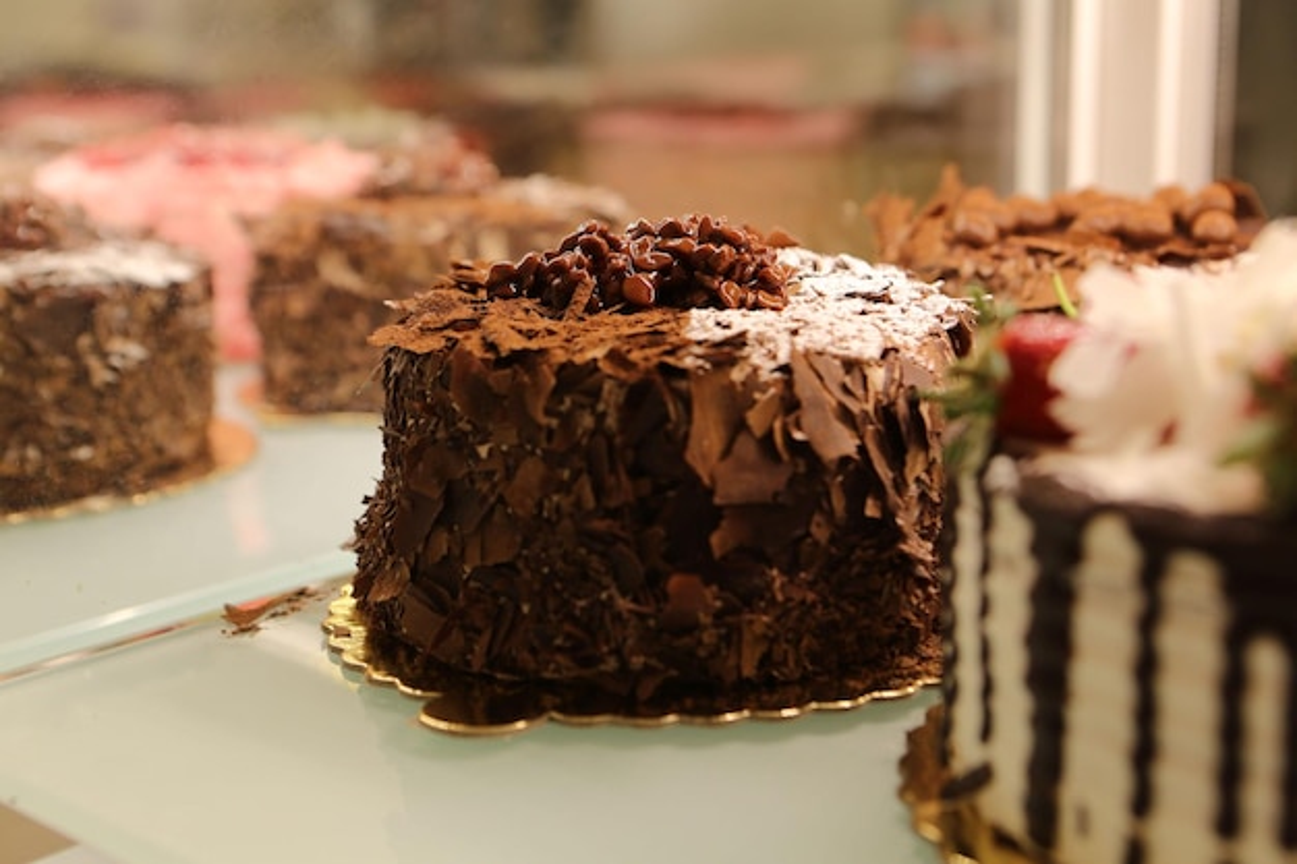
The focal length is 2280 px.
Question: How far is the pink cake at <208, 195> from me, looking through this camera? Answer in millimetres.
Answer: 1143 millimetres

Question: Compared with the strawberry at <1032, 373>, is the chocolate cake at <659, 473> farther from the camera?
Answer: yes

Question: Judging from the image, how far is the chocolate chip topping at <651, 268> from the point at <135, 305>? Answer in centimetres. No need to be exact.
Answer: 34 centimetres

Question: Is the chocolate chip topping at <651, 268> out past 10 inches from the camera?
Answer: yes

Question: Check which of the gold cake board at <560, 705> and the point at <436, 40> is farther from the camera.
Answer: the point at <436, 40>

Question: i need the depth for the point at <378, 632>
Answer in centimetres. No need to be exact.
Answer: 74 centimetres

